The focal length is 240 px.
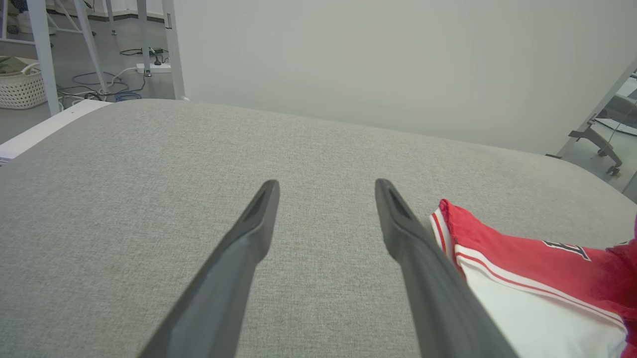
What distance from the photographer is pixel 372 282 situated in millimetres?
214

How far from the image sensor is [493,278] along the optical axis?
0.223 meters

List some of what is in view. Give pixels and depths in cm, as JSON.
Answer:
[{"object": "garment", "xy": [523, 278], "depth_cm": 22.9}]

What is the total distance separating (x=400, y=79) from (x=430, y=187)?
1.363ft

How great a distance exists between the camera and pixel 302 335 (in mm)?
176

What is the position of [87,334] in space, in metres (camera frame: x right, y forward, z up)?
(-0.154, 0.151, -0.110)

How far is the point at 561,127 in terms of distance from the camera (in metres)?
0.703

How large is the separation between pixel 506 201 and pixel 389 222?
35.7 centimetres

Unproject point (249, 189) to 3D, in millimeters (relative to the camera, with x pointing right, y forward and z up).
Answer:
(-77, 272, -21)

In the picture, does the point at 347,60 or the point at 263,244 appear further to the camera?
the point at 347,60

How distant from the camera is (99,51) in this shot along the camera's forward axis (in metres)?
1.619

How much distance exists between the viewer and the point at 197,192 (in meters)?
0.258

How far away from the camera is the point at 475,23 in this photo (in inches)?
21.85

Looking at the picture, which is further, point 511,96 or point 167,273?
point 511,96

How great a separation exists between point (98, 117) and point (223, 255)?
1.451 feet

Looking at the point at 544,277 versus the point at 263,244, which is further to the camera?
the point at 544,277

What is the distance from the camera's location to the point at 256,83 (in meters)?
0.671

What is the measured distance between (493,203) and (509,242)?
0.084m
